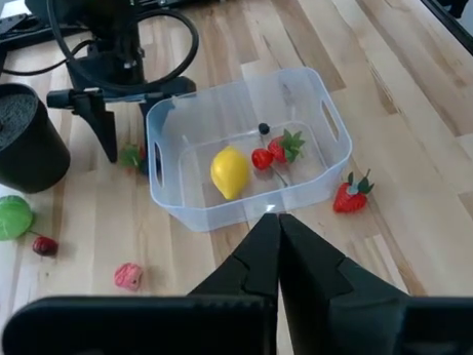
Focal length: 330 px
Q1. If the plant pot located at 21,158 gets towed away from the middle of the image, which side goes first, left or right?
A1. left

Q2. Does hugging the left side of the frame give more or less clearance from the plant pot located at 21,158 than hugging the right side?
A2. less

